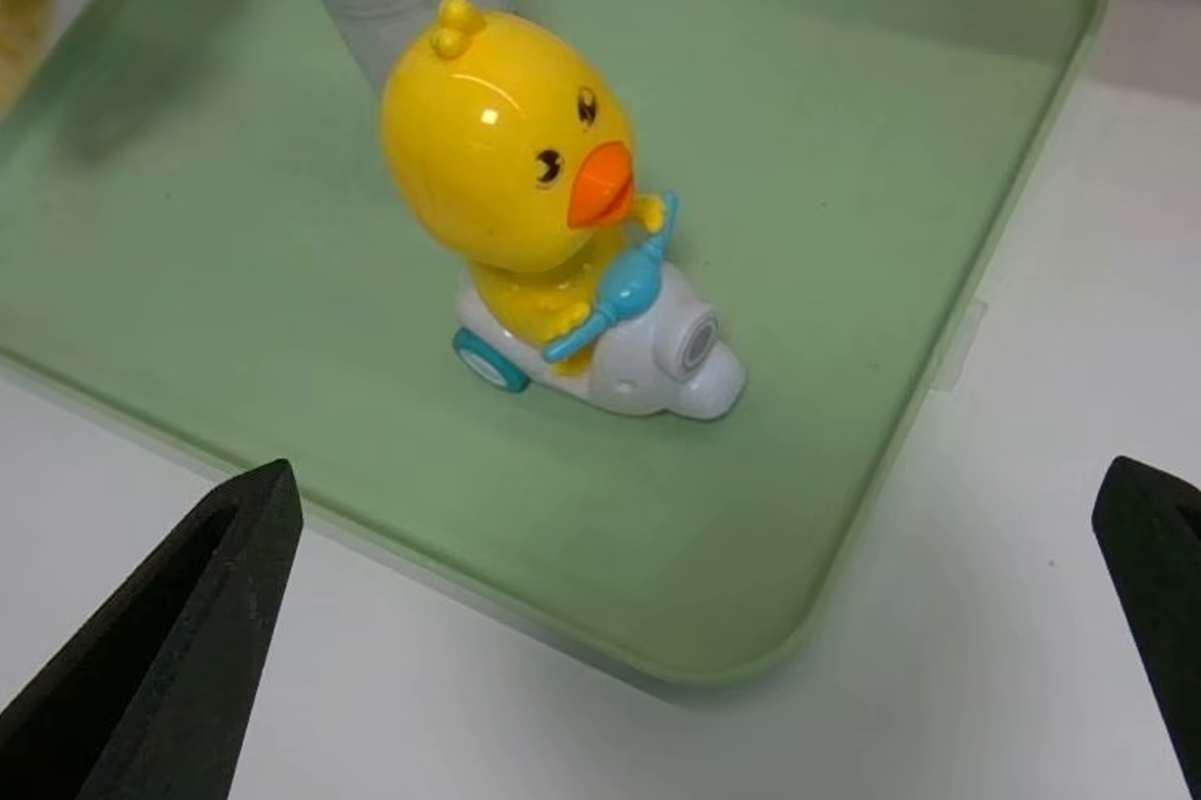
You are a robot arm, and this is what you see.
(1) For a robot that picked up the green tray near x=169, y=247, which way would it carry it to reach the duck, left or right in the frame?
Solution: right
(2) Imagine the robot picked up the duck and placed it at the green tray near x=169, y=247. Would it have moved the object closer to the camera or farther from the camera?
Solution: farther
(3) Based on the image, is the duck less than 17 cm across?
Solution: yep
